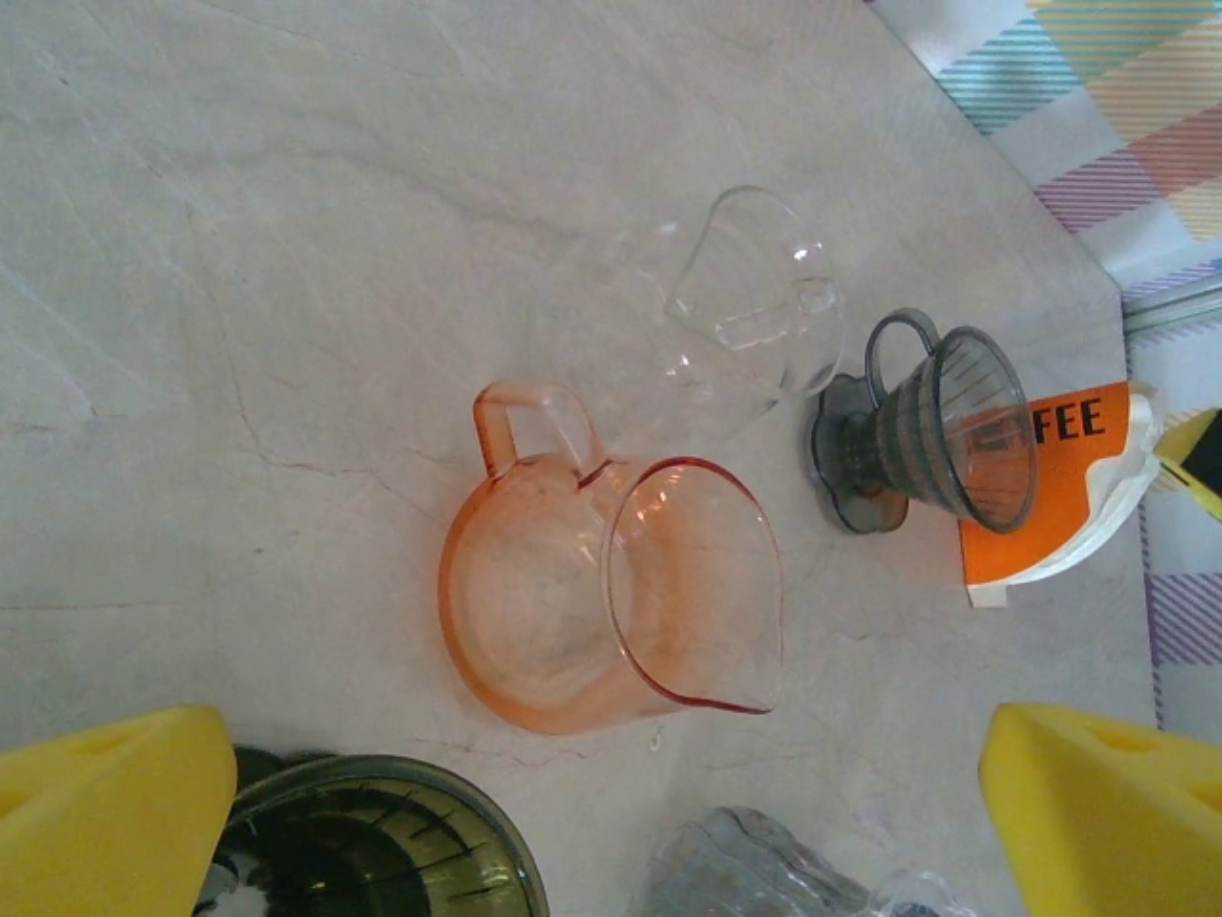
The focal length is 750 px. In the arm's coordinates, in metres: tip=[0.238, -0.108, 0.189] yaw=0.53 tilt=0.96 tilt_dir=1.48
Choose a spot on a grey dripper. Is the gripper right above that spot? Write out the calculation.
Grey dripper: pixel (940, 432)
Where the gripper would land: (233, 703)
Offset right in the picture ≈ 0.273 m
Offset up in the picture ≈ 0.115 m
Picture right, in the arm's axes = (cos(yaw), sin(yaw)) = (cos(0.53), sin(0.53)) = (0.863, 0.506)
Picture up, in the arm's axes = (-sin(yaw), cos(yaw)) = (-0.506, 0.863)
Move = offset right · picture right + offset up · picture up = 0.273 · (0.863, 0.506) + 0.115 · (-0.506, 0.863) = (0.177, 0.237) m
Goal = tip + move = (0.238, -0.108) + (0.177, 0.237) = (0.415, 0.129) m
Length of the move = √(0.177² + 0.237²) = 0.296 m
Lined up (within 0.02 m)? 0.296 ≥ 0.02, so no
